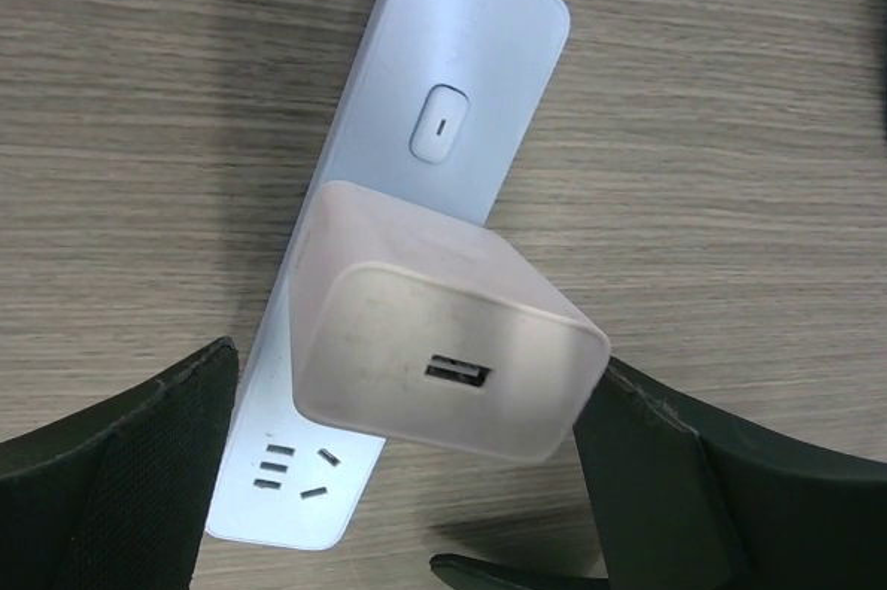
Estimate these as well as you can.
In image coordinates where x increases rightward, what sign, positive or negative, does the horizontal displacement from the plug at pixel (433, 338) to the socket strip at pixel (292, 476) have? Negative
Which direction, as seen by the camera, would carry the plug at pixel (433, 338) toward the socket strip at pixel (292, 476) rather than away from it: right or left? Left
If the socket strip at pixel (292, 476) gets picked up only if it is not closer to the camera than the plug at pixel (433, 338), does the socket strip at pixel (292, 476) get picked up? Yes
